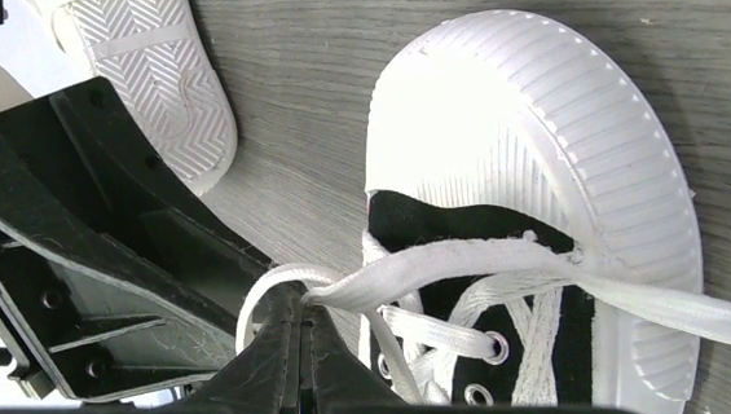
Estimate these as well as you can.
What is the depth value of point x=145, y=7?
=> 33.9 cm
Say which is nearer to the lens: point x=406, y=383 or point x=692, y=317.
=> point x=692, y=317
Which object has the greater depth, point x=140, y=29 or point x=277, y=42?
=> point x=140, y=29
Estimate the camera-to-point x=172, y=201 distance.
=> 19.5 cm
